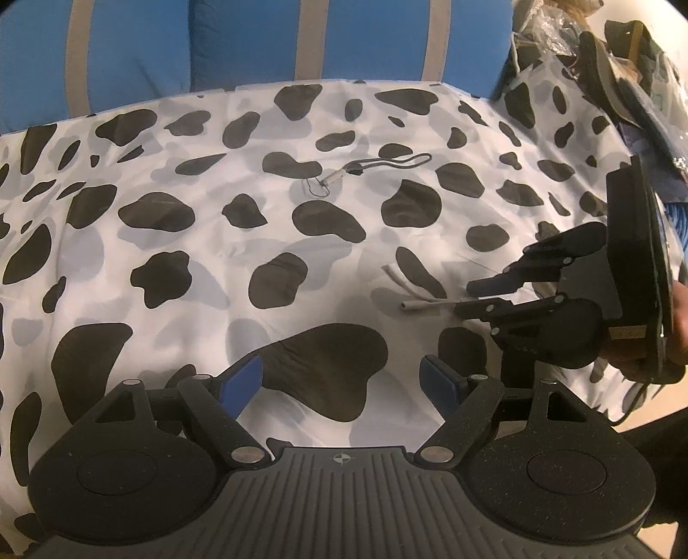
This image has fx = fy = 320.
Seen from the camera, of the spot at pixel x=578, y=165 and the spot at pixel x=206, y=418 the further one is the spot at pixel x=578, y=165.
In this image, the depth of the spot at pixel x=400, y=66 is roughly 44 cm.
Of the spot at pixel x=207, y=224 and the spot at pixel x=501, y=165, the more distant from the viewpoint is the spot at pixel x=501, y=165.
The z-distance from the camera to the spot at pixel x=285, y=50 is 39 cm.
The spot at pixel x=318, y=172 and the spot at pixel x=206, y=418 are 34 cm apart.
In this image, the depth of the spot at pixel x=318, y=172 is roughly 36 cm.
